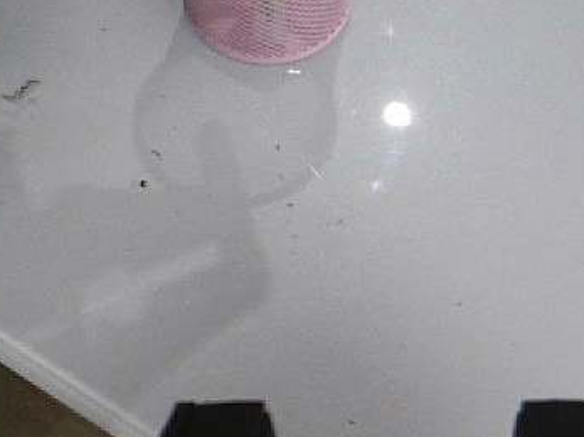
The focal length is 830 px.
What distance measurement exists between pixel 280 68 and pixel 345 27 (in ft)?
0.131

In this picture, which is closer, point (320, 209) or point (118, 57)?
point (320, 209)

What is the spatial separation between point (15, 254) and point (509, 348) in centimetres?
20.9

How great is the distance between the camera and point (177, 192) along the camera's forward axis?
1.219 ft

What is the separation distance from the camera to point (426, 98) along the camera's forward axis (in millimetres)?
390

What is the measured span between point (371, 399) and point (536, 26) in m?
0.206

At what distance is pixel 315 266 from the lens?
1.161 ft

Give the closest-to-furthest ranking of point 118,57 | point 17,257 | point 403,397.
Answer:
1. point 403,397
2. point 17,257
3. point 118,57

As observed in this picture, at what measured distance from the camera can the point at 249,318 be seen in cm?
34.5

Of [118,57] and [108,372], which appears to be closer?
[108,372]

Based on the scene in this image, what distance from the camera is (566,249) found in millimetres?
354

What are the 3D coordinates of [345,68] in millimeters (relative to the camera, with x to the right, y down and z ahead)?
(26, -72, 398)

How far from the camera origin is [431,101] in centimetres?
38.9

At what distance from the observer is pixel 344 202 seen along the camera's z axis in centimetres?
36.7

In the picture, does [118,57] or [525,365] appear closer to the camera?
[525,365]

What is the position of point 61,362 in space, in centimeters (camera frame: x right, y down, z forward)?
(-9.1, 5.7, 34.0)

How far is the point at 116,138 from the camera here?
1.261 ft

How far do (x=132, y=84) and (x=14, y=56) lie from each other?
57 mm

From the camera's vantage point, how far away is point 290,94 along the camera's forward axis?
392mm

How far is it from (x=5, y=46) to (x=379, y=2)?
7.02 inches

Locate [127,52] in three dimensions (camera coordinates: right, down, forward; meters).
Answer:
(-0.077, -0.078, 0.404)

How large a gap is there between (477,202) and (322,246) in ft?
0.238

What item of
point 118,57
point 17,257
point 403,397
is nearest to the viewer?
point 403,397
